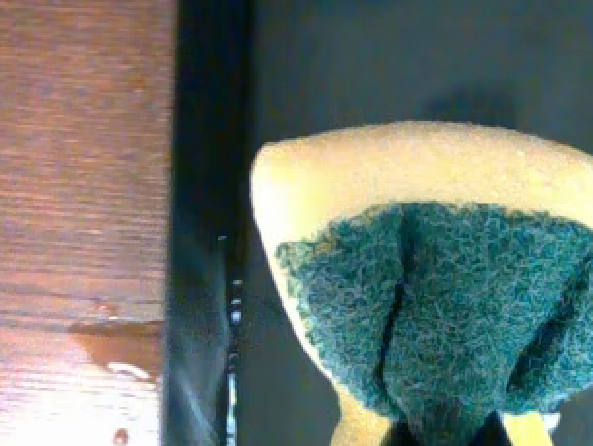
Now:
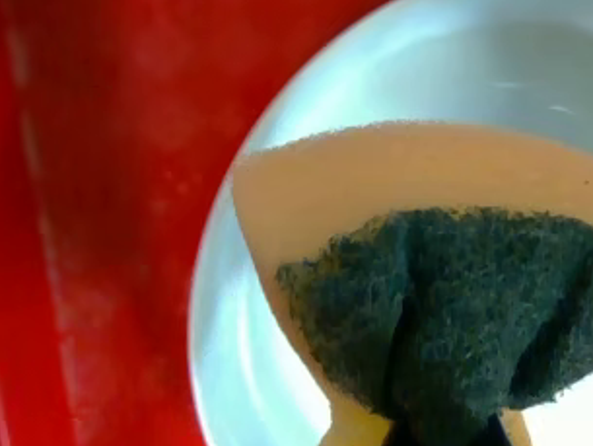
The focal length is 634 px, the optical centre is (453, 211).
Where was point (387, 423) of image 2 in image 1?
on the gripper
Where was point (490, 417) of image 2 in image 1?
on the gripper
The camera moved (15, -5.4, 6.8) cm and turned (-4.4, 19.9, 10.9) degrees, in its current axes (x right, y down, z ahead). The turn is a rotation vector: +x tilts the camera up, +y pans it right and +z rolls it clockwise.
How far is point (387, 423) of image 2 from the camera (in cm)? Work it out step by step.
In image 1: it moves with the camera, so can't triangulate
Depth ≈ 8.6 cm
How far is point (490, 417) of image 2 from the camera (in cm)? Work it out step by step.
In image 1: it moves with the camera, so can't triangulate
Depth ≈ 8.2 cm
